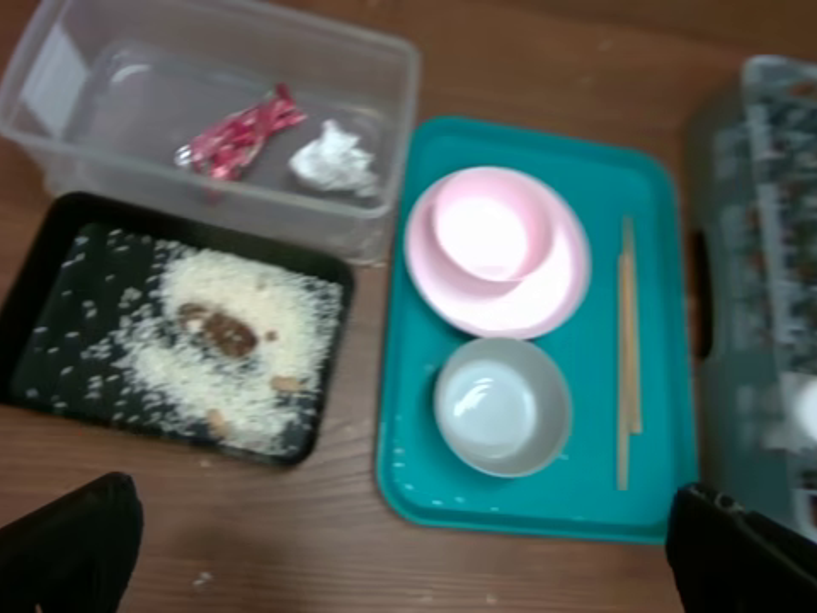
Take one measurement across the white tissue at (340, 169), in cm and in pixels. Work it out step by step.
Actual span ≈ 7.0 cm
Edges: (312, 143), (366, 194)
Apparent span = √((366 - 312)² + (194 - 143)²) = 74 px
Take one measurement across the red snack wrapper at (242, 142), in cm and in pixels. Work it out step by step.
Actual span ≈ 4.6 cm
Edges: (226, 118), (254, 159)
Apparent span = √((254 - 226)² + (159 - 118)²) = 50 px
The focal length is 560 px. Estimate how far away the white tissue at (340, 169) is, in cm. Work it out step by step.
Depth = focal length · actual span / apparent span = 560 · 7.0 / 74 = 53.0 cm
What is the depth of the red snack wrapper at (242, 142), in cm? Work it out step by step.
Depth = focal length · actual span / apparent span = 560 · 4.6 / 50 = 51.5 cm
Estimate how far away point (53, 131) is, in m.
0.487
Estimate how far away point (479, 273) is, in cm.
53.3
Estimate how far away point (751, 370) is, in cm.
50.4
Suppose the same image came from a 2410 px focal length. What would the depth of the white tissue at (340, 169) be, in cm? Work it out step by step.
Depth = focal length · actual span / apparent span = 2410 · 7.0 / 74 = 228.0 cm
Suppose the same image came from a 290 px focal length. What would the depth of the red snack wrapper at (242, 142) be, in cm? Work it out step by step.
Depth = focal length · actual span / apparent span = 290 · 4.6 / 50 = 26.7 cm
